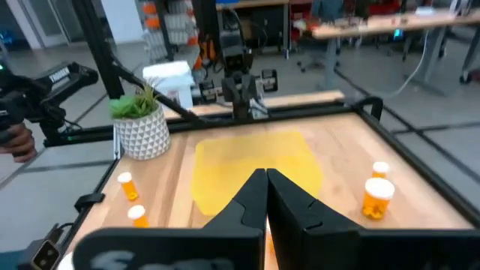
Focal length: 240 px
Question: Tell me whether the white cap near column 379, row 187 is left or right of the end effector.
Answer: Right!

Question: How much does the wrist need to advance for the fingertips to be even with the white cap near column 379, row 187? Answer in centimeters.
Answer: About 26.3 cm along the axis.

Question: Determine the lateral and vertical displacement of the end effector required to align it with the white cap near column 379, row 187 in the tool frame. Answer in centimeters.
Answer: The gripper should go 22.6 cm to the right and 17.2 cm down.

